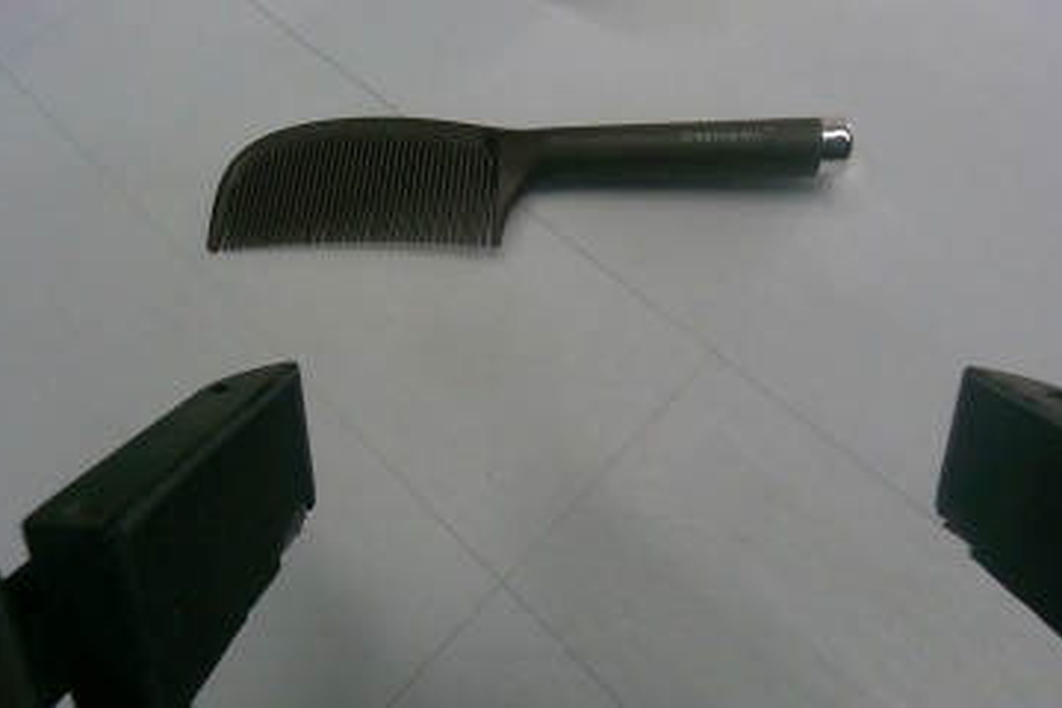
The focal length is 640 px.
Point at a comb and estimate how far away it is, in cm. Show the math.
Pixel: (352, 181)
Opposite edges: (218, 187), (814, 174)
Apparent span = √((814 - 218)² + (187 - 174)²) = 596 px
True span ≈ 20.8 cm
Depth = focal length · true span / apparent span = 640 · 20.8 / 596 = 22.3 cm
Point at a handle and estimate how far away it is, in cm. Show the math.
Pixel: (747, 151)
Opposite edges: (530, 159), (851, 146)
Apparent span = √((851 - 530)² + (159 - 146)²) = 321 px
True span ≈ 10.4 cm
Depth = focal length · true span / apparent span = 640 · 10.4 / 321 = 20.7 cm
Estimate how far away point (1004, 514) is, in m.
0.082
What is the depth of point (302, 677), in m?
0.171
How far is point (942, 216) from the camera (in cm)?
21.1
